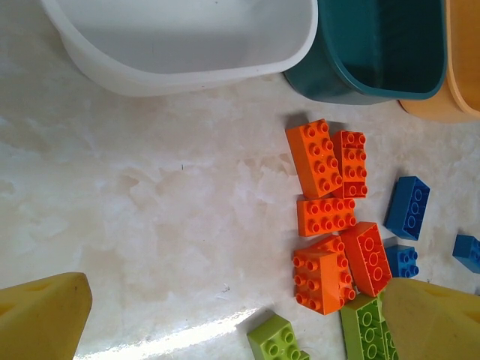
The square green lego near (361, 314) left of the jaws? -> no
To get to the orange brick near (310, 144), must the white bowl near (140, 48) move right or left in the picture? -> right
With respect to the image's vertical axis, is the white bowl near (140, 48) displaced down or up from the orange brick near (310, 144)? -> up
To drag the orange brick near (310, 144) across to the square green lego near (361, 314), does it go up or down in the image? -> down
